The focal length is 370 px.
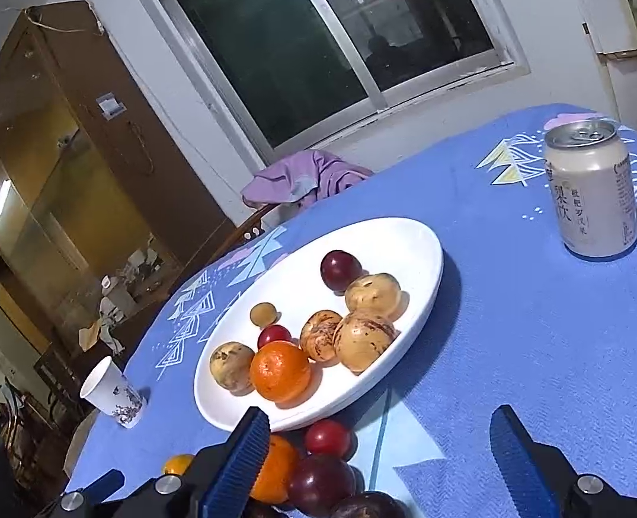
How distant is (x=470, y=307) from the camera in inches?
9.93

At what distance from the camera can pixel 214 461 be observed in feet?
0.26

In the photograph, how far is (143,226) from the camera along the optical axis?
4.072ft

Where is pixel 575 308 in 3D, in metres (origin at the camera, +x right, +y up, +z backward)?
(0.164, -0.027, -0.191)

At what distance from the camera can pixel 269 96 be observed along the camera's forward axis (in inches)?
58.56

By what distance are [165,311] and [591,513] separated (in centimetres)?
78.4

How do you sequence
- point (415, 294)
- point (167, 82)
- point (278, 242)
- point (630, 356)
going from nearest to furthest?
point (630, 356) → point (415, 294) → point (278, 242) → point (167, 82)

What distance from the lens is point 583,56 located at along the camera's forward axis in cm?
93.4

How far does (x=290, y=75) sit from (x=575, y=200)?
1.46 m

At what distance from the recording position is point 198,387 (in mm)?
312

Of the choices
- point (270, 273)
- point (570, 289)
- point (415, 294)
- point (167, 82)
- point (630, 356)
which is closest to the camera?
point (630, 356)

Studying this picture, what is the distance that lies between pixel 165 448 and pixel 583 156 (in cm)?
45.5

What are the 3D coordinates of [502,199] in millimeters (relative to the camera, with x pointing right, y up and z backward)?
(188, 68, -343)

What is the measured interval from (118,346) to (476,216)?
1.55 meters

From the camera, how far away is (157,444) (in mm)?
348

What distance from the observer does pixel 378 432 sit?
20.8 cm

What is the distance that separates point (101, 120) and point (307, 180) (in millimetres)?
845

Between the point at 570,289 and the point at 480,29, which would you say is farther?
the point at 480,29

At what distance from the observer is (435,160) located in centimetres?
51.9

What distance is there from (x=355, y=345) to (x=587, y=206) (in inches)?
7.17

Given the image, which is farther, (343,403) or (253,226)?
(253,226)

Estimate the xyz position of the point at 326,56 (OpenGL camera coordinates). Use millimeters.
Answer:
(-3, 831, -1336)

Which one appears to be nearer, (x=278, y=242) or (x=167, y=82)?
(x=278, y=242)
